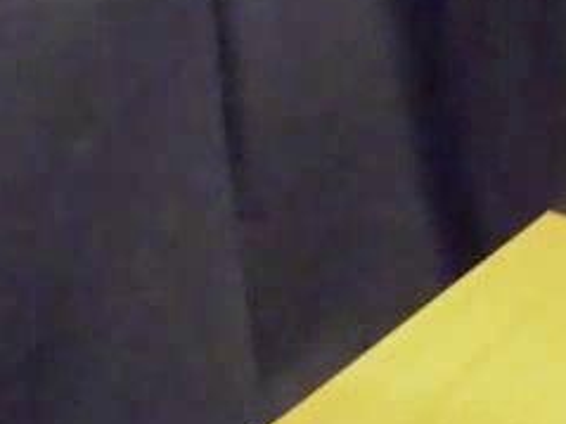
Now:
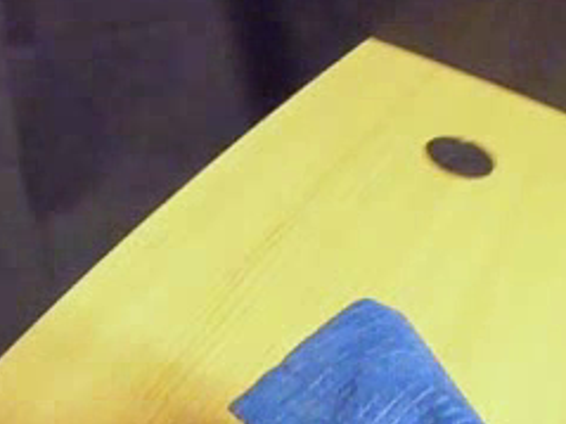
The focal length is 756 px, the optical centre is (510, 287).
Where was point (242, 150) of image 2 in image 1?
[436, 309]
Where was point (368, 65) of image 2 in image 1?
[547, 233]
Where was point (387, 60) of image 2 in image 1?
[563, 228]
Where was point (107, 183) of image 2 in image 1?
[323, 342]
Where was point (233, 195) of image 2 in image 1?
[439, 332]
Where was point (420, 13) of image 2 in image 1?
out of view
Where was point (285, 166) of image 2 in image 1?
[482, 311]
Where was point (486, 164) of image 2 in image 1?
out of view
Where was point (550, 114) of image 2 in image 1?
out of view
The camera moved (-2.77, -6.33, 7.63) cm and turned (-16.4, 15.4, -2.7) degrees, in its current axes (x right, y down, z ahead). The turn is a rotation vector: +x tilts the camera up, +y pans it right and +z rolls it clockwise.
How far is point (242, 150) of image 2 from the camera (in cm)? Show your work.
Match in image 1: (436, 309)
Lens distortion: too large to triangulate
Depth by eye ≈ 50.9 cm
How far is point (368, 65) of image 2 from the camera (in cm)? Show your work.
Match in image 1: (547, 233)
Lens distortion: too large to triangulate
Depth by eye ≈ 64.8 cm
